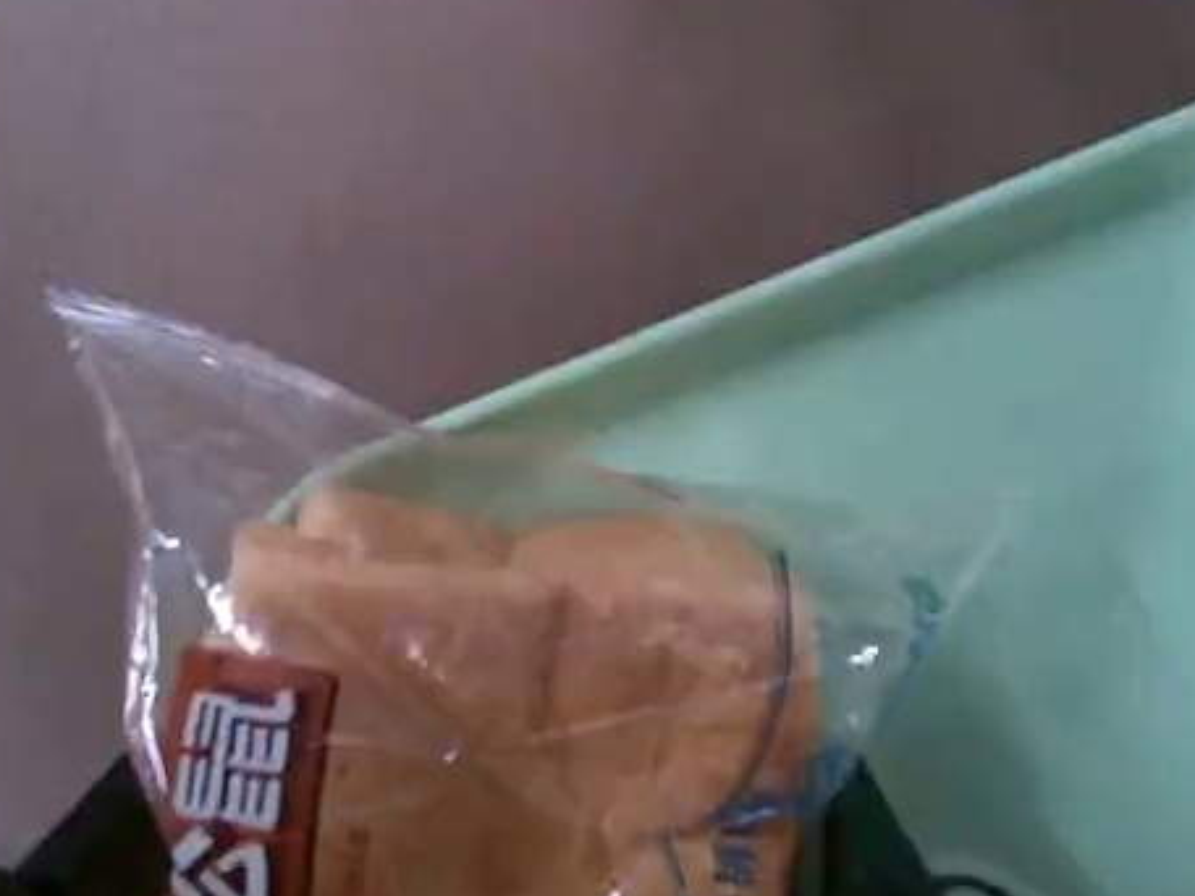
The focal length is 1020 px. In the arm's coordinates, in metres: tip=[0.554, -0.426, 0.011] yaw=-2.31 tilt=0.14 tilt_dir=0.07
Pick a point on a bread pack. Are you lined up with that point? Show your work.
Bread pack: pixel (501, 747)
Going straight down, the gripper lands at: (503, 747)
Gap right in the image ≈ 0.006 m
Gap up in the image ≈ 0.014 m
Image right, in the arm's axes = (cos(yaw), sin(yaw)) = (cos(-2.31), sin(-2.31)) = (-0.674, -0.739)
Image up, in the arm's axes = (-sin(yaw), cos(yaw)) = (0.739, -0.674)
Move = gap right × image right + gap up × image up = 0.006 × (-0.674, -0.739) + 0.014 × (0.739, -0.674) = (0.006, -0.014) m
New position = tip + move = (0.554, -0.426) + (0.006, -0.014) = (0.560, -0.440) m
Distance to move = √(0.006² + (-0.014)²) = 0.015 m
Lined up (within 0.02 m)? 0.015 < 0.02, so yes
